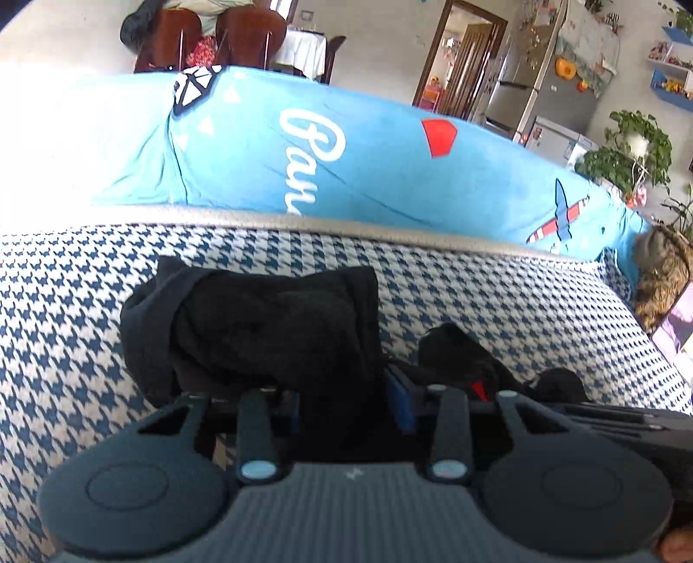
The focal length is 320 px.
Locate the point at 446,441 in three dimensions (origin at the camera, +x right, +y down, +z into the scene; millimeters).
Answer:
(23, 35, 71)

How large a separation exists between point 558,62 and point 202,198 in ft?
7.727

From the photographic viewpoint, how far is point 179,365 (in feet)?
0.406

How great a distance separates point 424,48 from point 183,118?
404.4 centimetres

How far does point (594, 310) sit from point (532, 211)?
0.199 metres

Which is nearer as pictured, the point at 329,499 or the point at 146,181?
the point at 329,499

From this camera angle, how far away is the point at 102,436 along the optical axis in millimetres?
151

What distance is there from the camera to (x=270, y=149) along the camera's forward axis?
0.340 meters

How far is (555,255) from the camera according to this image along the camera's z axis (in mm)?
522

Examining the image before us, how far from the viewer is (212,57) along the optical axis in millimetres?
1135

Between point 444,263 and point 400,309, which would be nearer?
point 400,309

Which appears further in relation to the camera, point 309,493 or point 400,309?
point 400,309

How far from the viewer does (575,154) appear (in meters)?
1.341

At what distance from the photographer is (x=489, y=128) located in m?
2.157

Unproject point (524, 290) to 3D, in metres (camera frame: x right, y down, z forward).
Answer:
(0.238, -0.012, 0.405)

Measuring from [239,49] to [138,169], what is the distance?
1.354m

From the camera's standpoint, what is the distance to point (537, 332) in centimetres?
34.5
